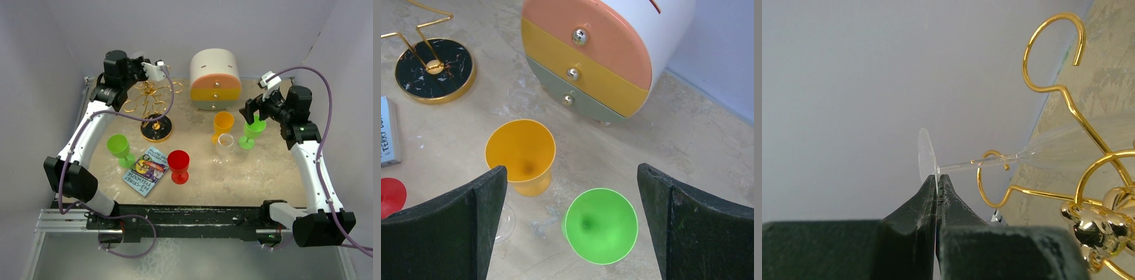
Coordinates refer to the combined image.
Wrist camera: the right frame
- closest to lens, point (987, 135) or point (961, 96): Point (961, 96)
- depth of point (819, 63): 35cm
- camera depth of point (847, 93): 38cm
